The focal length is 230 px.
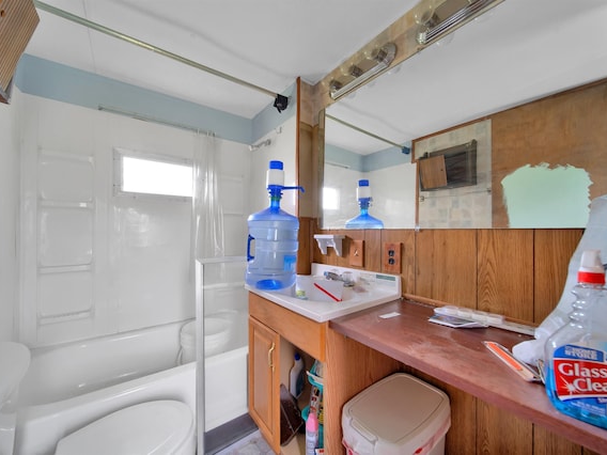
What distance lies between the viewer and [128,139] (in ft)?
5.81

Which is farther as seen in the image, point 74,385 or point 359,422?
point 74,385

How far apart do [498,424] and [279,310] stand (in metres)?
0.91

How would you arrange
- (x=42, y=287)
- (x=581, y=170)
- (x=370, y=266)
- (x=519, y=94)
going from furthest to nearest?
(x=42, y=287) > (x=370, y=266) > (x=519, y=94) > (x=581, y=170)

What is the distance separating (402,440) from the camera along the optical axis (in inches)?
28.2

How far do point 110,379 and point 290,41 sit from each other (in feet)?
8.11

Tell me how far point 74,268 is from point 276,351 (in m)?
1.55

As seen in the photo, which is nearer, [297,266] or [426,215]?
[426,215]

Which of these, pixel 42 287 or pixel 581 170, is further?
pixel 42 287

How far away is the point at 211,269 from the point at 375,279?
3.46ft

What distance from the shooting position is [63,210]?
159cm

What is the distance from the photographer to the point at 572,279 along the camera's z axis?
0.57m

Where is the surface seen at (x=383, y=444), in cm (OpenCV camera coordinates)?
(25, 68, 71)

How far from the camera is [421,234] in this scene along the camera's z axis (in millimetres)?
1009

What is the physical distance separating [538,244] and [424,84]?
81 centimetres

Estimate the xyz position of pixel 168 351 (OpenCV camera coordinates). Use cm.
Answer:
(-107, 99, 187)

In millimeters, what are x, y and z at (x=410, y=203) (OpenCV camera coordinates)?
(505, -113, 1057)

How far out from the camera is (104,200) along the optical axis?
1699mm

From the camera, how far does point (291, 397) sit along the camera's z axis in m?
1.25

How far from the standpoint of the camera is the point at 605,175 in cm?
61

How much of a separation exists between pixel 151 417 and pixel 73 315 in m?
1.04

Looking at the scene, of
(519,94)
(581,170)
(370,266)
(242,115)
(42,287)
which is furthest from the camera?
(242,115)

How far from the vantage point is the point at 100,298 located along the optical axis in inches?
66.3
